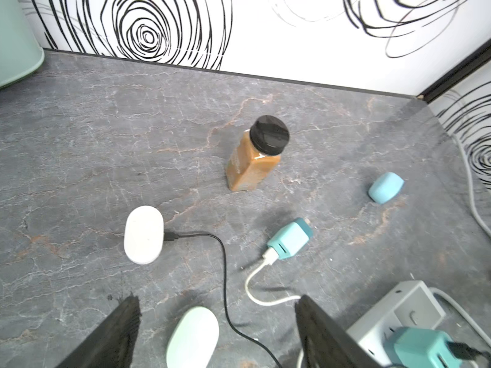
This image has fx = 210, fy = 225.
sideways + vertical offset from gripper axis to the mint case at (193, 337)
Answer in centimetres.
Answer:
left 2.2, then down 12.2
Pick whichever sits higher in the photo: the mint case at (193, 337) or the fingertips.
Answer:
the fingertips
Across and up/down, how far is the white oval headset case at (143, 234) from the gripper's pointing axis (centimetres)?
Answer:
left 7.9, then down 5.7
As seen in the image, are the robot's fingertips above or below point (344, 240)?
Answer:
below
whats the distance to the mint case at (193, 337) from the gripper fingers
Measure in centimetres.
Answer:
13.4
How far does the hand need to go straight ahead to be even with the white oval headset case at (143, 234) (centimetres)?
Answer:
11.7
